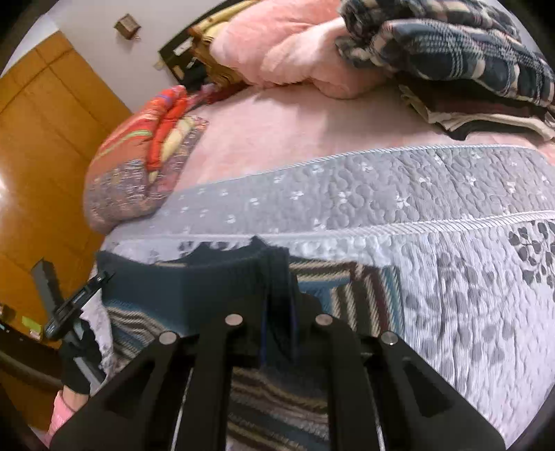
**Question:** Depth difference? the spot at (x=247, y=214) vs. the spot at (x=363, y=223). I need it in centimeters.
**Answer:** 11.5

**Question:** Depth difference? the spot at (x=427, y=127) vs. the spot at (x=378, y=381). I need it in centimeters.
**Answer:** 24.2

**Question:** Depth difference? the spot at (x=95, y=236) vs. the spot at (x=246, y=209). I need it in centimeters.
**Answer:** 101.2

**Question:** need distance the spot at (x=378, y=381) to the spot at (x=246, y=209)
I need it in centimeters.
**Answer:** 36.6

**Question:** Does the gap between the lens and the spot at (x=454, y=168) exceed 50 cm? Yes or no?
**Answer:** No

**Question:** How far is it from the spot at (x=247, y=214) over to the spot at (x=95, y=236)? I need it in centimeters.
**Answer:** 190.8

